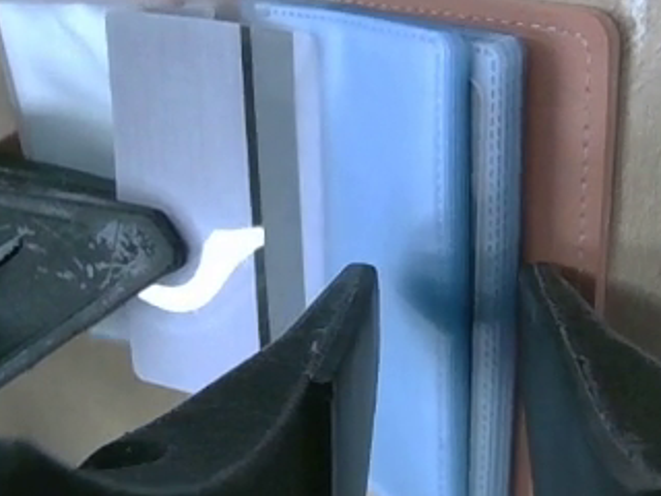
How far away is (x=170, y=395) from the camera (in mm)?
275

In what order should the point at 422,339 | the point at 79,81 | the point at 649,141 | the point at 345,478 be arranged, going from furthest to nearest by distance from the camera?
1. the point at 79,81
2. the point at 422,339
3. the point at 649,141
4. the point at 345,478

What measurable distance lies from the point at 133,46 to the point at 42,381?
20.2 centimetres

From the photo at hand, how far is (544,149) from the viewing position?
141 millimetres

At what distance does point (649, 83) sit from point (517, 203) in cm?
3.0

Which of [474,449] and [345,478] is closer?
[345,478]

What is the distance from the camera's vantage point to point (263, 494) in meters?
0.065

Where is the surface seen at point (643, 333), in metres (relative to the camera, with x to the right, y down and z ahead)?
(0.050, 0.014, 0.140)

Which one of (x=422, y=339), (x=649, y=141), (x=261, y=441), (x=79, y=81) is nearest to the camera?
(x=261, y=441)

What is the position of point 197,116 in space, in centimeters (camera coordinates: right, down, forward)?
(-2.5, -2.6, 17.9)

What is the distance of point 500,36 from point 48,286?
119 millimetres

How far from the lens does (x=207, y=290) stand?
19.6cm

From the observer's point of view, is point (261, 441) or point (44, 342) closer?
point (261, 441)

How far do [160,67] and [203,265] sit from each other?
4.2 cm

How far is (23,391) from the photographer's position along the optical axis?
14.62 inches

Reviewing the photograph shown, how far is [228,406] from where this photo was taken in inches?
3.55

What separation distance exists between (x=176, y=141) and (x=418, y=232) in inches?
2.35

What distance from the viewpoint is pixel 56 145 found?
216 mm

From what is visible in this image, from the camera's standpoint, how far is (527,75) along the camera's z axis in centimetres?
13.9

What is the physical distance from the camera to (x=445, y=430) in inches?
6.21

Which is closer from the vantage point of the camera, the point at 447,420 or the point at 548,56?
the point at 548,56

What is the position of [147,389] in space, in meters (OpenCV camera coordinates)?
(-0.054, 0.042, 0.286)

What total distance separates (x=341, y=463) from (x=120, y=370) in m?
0.206
